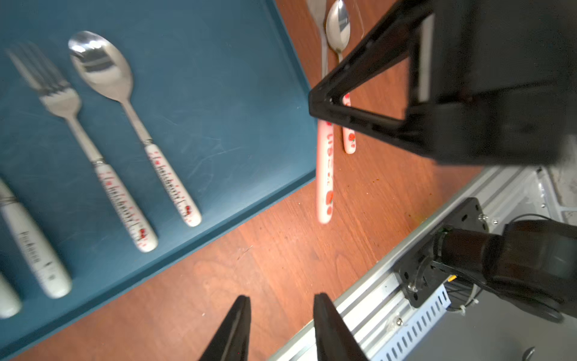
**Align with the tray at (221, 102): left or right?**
left

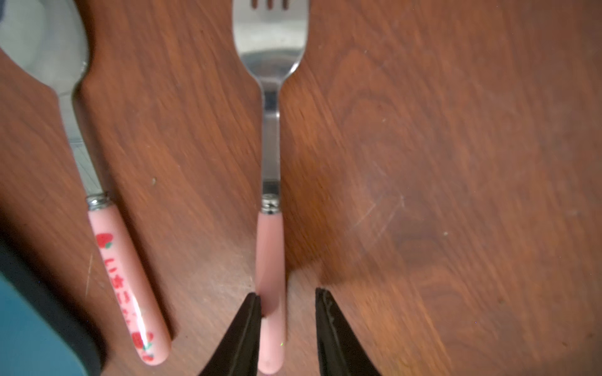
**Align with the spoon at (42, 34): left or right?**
left

